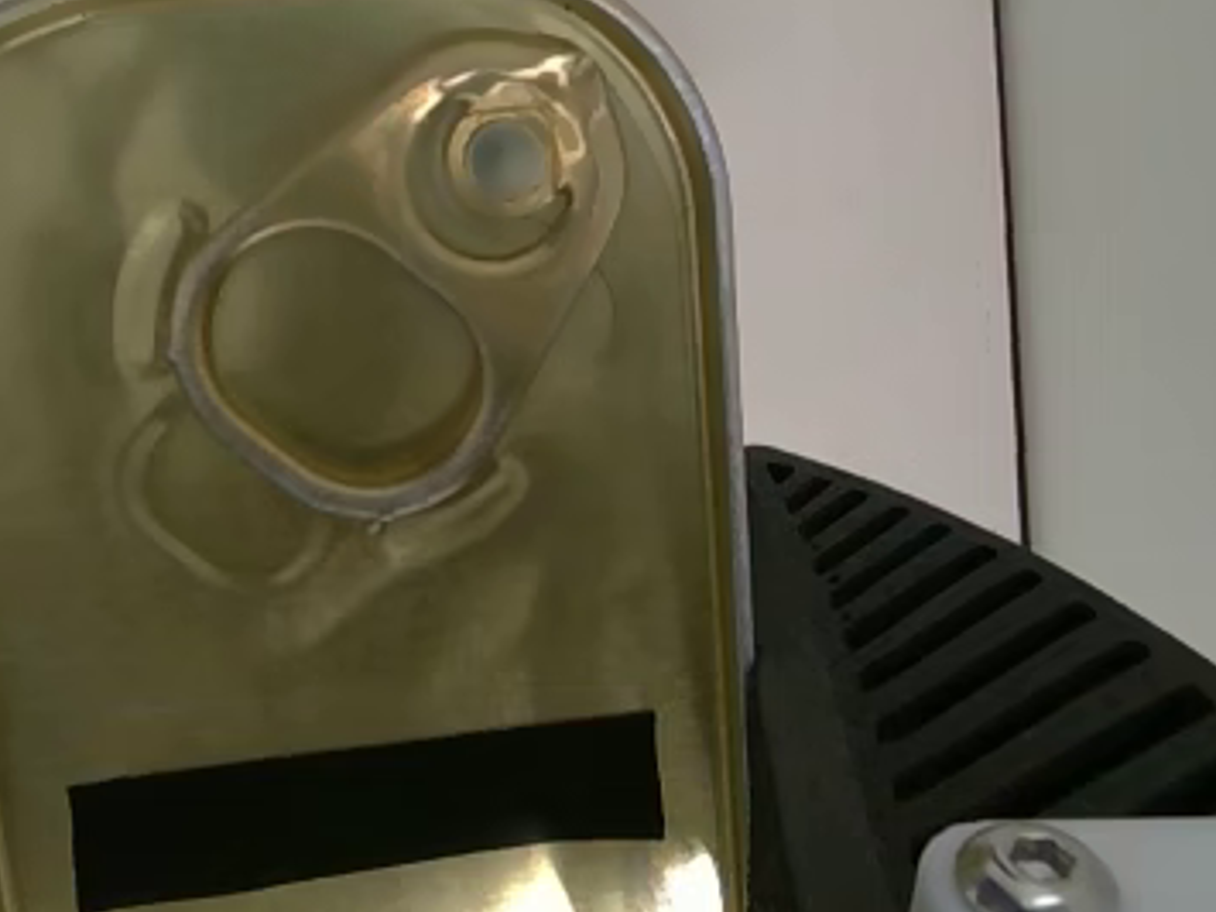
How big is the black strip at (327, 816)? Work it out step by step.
Actual span ≈ 3.8 cm
Edge pixels: (73, 850), (654, 773)
Span in pixels = √((654 - 73)² + (850 - 773)²) = 586 px
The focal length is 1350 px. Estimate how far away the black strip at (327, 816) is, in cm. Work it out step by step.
Distance = focal length × actual span / span in pixels = 1350 × 3.8 / 586 = 8.8 cm
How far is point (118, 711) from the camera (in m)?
0.085
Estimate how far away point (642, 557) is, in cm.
8.8
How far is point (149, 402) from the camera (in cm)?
8.3
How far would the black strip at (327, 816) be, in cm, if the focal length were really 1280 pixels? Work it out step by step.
Distance = focal length × actual span / span in pixels = 1280 × 3.8 / 586 = 8.3 cm
